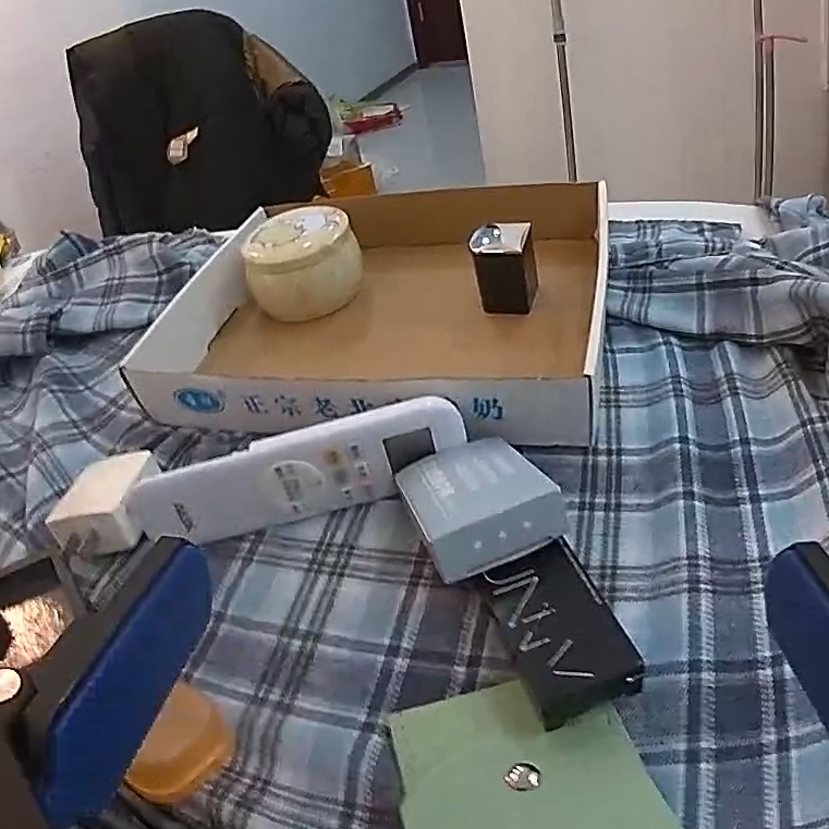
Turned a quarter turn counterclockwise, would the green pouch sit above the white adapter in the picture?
yes

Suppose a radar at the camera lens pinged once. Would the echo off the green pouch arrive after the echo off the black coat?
no

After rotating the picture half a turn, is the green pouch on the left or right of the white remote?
left

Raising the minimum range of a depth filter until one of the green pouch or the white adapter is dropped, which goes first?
the green pouch

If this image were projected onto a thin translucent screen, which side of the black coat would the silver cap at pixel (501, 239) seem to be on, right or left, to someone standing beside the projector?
right

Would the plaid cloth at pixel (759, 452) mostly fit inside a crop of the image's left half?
no

